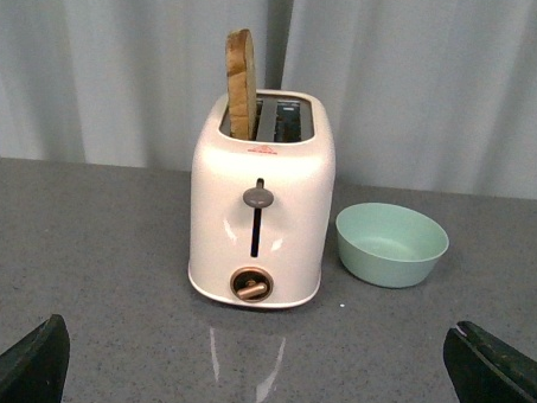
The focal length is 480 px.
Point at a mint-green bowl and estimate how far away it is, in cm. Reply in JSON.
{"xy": [391, 245], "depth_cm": 56.6}
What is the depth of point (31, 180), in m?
0.720
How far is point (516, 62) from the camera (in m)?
0.607
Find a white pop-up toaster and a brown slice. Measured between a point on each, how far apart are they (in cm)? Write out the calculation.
White pop-up toaster: at (262, 190), depth ≈ 36.8 cm
Brown slice: at (241, 68), depth ≈ 41.6 cm
Difference in the image plane ≈ 11.3 cm
Depth difference = 41.6 - 36.8 = 4.8 cm
Total distance = sqrt(difference in the image plane^2 + depth difference^2) = sqrt(11.3^2 + 4.8^2) = 12.3 cm
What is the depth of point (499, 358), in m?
0.084
